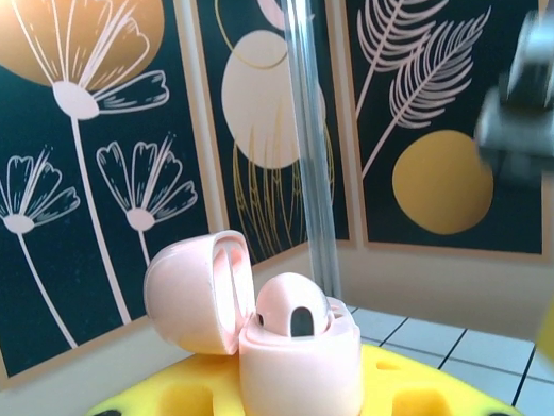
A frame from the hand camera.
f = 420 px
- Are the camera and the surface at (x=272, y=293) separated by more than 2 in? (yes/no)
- yes
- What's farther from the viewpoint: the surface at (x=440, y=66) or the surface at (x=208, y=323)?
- the surface at (x=440, y=66)
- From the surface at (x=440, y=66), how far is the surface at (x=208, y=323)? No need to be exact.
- 28 in
